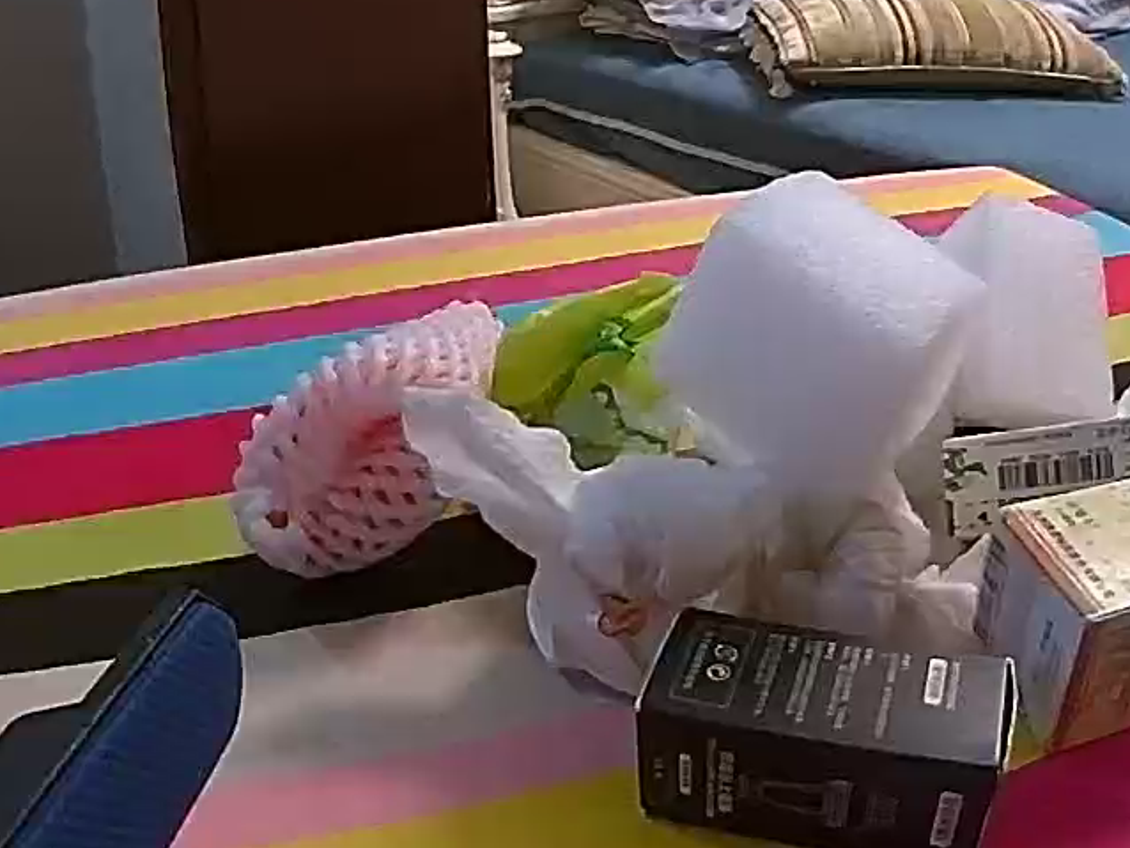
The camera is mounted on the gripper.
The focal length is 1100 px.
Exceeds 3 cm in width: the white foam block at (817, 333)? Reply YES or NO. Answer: YES
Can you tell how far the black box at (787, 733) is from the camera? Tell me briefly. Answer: The black box at (787, 733) sits 22.4 cm from the camera.
